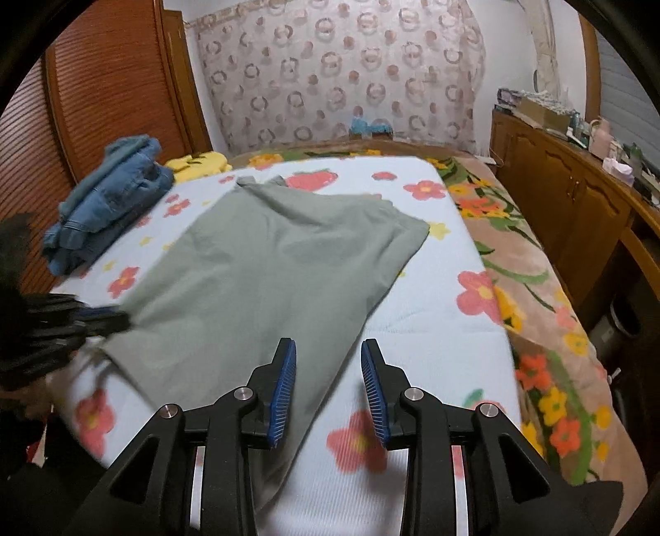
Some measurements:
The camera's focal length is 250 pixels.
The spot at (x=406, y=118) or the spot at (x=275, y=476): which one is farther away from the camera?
It would be the spot at (x=406, y=118).
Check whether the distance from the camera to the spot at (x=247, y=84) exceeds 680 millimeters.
yes
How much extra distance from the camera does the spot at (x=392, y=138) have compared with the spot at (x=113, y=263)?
Looks like 1286 millimeters.
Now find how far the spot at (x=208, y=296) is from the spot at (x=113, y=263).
About 250 millimeters apart.
